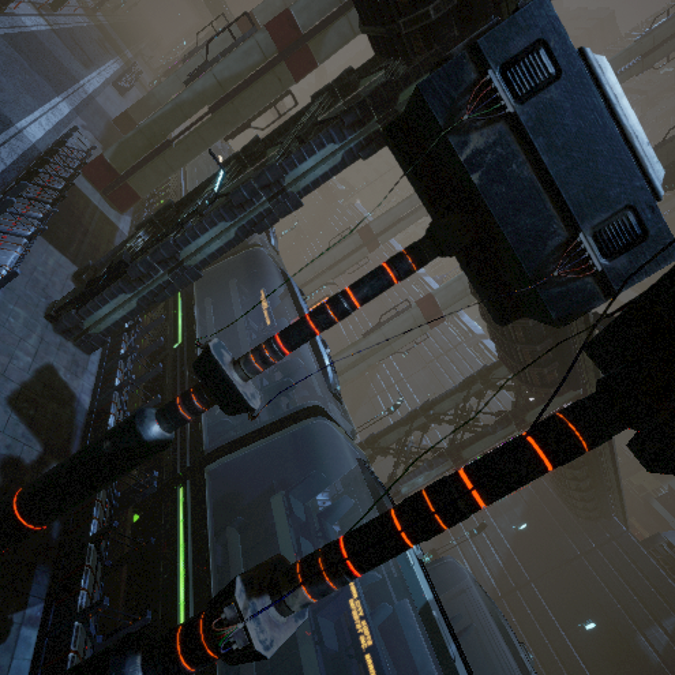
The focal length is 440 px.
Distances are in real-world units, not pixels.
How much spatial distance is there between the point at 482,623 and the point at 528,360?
60.8ft

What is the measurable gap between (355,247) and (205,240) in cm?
2531

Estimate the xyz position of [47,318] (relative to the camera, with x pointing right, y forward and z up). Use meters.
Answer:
(-7.04, 10.17, 0.46)

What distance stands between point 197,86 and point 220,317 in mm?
9195

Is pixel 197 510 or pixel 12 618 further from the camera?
pixel 197 510

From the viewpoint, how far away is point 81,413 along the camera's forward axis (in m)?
9.53

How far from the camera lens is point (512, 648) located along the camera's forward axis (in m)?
11.1

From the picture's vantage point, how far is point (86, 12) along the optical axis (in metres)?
37.9

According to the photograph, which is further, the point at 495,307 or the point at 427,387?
the point at 427,387

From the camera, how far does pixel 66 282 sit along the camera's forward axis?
11845 millimetres

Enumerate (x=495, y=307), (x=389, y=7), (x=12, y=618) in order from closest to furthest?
(x=495, y=307), (x=12, y=618), (x=389, y=7)

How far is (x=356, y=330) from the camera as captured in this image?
4670cm

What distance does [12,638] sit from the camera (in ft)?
19.3

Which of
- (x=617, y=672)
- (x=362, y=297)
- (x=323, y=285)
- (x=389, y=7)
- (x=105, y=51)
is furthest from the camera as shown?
(x=105, y=51)

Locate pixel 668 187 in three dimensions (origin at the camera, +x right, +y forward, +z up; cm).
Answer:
(1753, 2420, 799)

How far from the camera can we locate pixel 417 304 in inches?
1021

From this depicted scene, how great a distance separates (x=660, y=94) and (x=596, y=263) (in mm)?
88524

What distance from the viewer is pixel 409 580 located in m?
6.73

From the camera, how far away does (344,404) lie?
40.5m

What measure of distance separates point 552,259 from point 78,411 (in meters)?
9.76

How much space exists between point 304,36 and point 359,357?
1698 centimetres

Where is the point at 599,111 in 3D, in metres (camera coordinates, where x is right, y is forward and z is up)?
(2.25, 3.90, 1.96)
